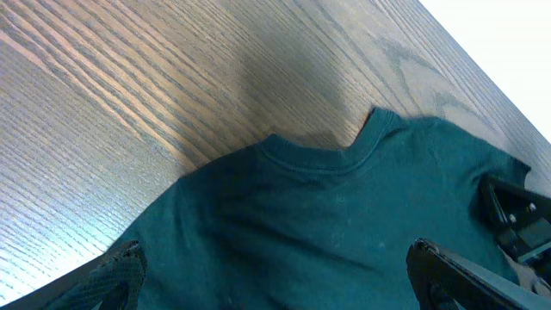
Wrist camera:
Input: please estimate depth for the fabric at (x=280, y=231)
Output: Around 25.0 centimeters.
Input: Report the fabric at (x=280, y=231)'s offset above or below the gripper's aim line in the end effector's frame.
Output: Down: 9.8 centimeters.
